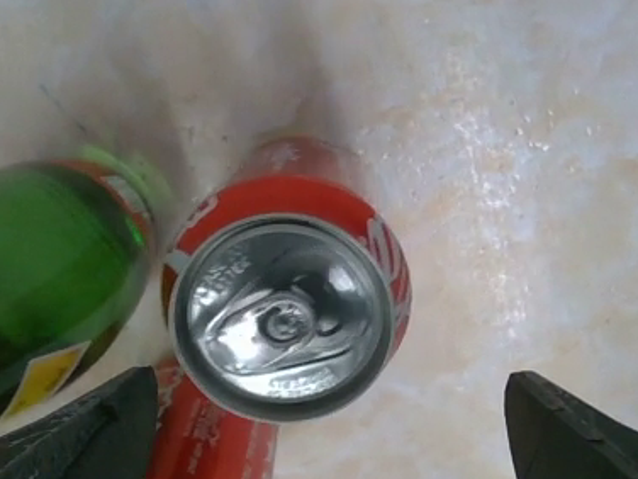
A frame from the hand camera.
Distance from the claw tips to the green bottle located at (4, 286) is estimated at 8.6 cm.
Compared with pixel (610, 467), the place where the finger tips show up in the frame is higher.
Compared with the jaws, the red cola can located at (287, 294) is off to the left.
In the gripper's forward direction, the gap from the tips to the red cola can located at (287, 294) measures 2.0 cm.
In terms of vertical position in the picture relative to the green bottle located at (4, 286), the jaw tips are further down.
